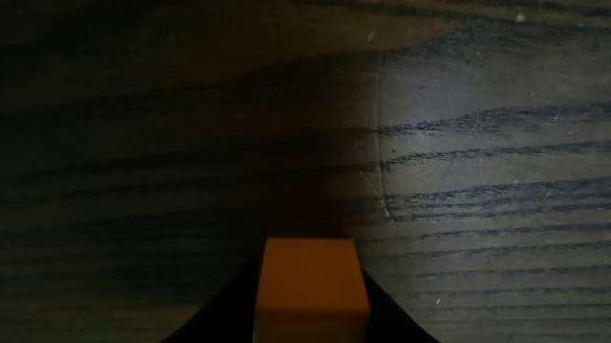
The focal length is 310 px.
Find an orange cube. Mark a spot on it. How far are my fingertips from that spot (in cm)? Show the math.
Where the fingertips would meet: pixel (300, 286), depth: about 9.7 cm
Orange cube: pixel (312, 304), depth: about 6.9 cm
Ahead = object depth - fingertip depth = 6.9 - 9.7 = -2.8 cm
Right of the fingertips: about 0.3 cm
Down from the fingertips: about -0.6 cm
Straight-line distance = sqrt(ahead^2 + right^2 + down^2) = sqrt((-2.8)^2 + 0.3^2 + (-0.6)^2) = 2.9 cm
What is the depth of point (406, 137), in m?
0.076
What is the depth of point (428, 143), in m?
0.077
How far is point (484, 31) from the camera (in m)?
0.067
